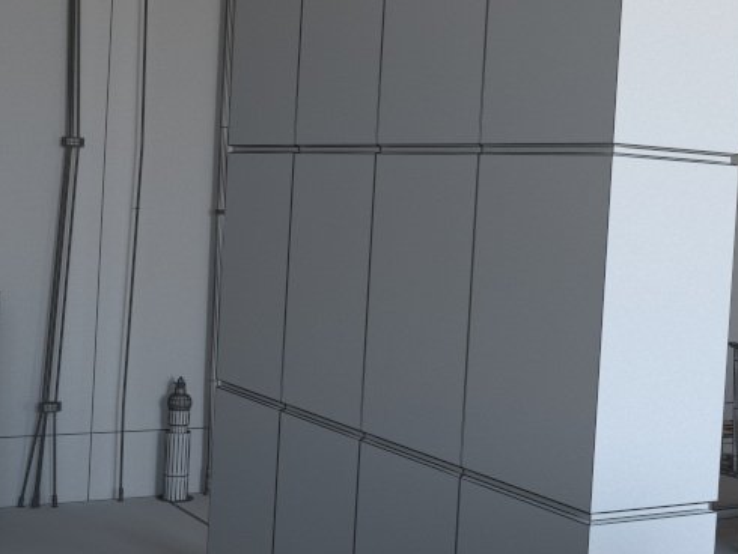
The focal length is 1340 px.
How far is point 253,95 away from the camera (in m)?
4.49

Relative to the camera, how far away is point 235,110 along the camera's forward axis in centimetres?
461

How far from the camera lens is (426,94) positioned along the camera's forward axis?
3559mm

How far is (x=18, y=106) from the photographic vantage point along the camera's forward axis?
19.2ft

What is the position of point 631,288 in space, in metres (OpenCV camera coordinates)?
(0.59, 0.02, 2.97)

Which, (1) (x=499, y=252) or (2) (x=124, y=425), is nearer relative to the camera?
(1) (x=499, y=252)

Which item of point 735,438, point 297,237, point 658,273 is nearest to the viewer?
point 658,273

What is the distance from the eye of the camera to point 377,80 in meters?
3.78

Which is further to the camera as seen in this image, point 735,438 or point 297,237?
point 735,438

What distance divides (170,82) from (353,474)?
291 centimetres

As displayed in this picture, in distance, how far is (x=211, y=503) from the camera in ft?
15.5

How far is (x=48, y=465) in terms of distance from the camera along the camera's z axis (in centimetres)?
607

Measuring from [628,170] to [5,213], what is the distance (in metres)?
3.65

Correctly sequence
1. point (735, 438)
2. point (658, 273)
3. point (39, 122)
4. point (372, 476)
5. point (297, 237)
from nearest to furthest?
point (658, 273) < point (372, 476) < point (297, 237) < point (735, 438) < point (39, 122)

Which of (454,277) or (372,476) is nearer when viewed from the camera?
(454,277)

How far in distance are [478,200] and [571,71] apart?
1.51 ft

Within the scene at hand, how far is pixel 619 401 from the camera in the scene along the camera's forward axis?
2.98 m

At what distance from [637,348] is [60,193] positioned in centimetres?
363

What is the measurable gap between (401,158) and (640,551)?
125 cm

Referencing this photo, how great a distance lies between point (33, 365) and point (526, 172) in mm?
3442

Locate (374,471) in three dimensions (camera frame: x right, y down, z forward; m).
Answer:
(0.02, 0.55, 3.77)

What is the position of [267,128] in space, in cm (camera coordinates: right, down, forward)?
(-33, -49, 439)

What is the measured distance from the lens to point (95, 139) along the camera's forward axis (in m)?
6.05
